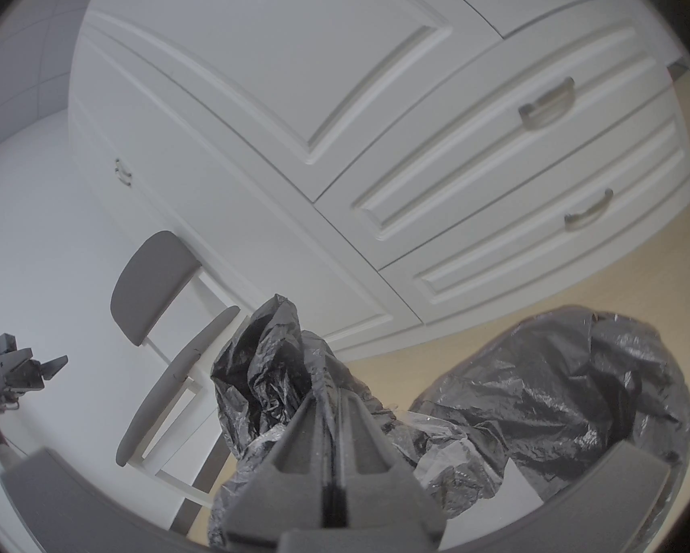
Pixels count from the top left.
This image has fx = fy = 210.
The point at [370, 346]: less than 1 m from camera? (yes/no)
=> yes
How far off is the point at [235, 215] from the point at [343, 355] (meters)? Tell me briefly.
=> The distance is about 0.562 m.
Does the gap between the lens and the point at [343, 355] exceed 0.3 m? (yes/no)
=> yes
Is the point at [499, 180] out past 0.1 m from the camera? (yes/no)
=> yes
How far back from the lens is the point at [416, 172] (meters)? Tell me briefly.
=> 0.294 m from the camera.
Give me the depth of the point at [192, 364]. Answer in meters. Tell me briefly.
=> That's 0.235 m.
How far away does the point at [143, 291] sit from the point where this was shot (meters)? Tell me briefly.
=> I'd say 0.478 m.
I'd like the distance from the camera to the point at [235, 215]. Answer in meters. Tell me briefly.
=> It's about 0.447 m away.
